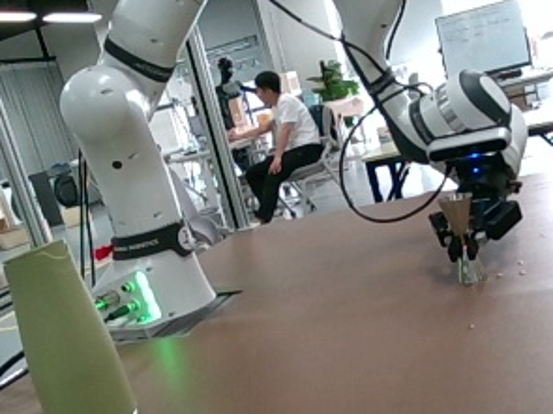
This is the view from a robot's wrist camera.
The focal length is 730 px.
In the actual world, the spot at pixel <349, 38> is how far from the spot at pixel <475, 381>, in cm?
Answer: 59.4 cm.
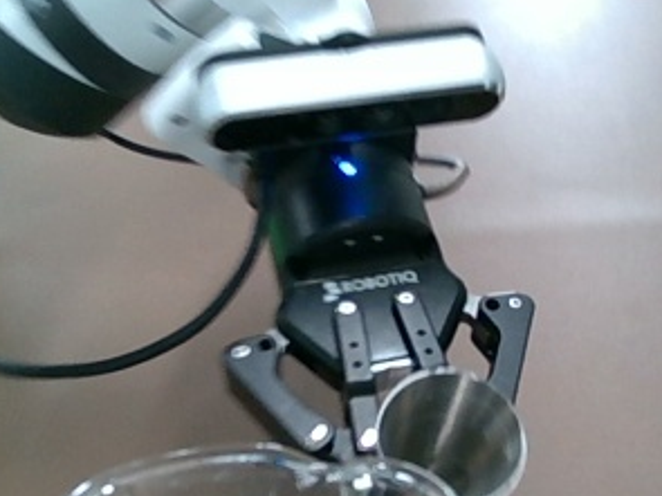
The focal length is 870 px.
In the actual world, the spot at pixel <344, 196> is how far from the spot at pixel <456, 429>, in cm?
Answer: 10.0 cm.
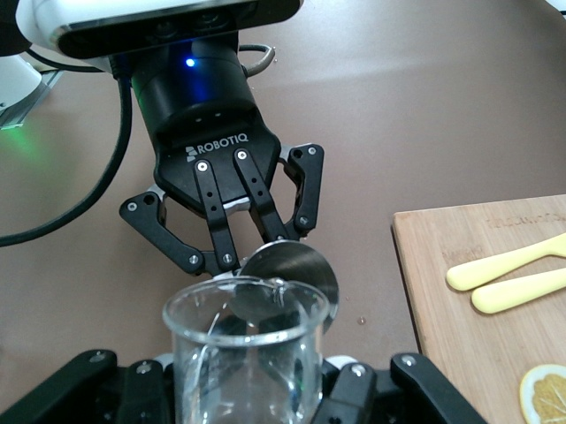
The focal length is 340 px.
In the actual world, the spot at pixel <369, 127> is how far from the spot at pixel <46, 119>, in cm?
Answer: 57.4 cm.
